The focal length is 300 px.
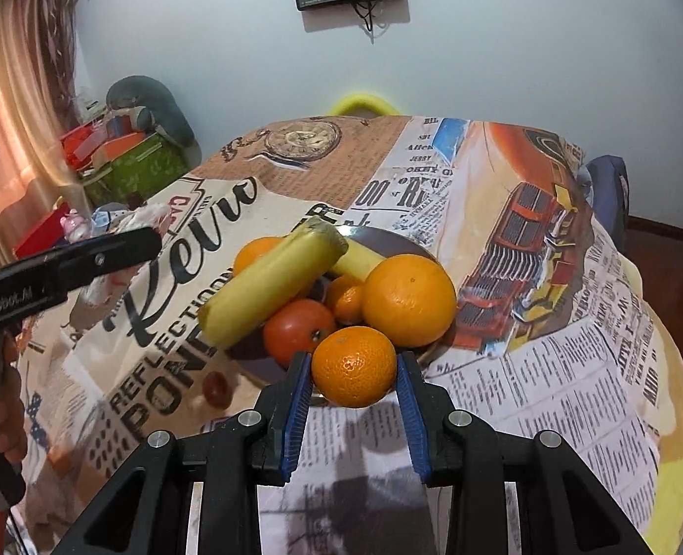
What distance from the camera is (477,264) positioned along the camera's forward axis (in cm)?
25.6

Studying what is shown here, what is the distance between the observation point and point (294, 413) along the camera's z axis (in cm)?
8.0

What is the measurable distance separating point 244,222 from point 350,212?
135 millimetres

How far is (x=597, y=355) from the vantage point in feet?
0.546

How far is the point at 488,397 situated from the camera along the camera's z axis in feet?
0.561

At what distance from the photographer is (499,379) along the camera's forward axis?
0.177 meters

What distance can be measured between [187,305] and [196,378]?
90 millimetres

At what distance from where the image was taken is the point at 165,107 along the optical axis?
114.0 cm

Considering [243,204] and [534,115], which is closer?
[243,204]

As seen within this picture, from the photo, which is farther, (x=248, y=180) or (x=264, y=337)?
(x=248, y=180)

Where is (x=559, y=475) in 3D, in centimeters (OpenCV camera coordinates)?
(4.9, 4.5, 4.5)

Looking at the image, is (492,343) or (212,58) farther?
(212,58)

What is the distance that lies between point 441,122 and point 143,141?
1.404 m

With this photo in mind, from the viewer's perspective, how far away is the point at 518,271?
0.791 ft

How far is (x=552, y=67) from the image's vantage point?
0.753 m

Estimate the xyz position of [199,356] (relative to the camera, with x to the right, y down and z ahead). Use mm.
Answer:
(-120, 65, 231)

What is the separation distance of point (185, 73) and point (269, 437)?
1651 millimetres

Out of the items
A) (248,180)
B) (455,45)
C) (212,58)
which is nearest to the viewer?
(248,180)

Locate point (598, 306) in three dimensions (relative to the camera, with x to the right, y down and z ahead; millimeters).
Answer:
(222, 23, 194)

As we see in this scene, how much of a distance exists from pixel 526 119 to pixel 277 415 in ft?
4.410

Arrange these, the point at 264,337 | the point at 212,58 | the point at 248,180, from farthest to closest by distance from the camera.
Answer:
the point at 212,58
the point at 248,180
the point at 264,337

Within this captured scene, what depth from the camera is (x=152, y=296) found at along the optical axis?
0.964 feet

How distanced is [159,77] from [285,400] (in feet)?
5.796
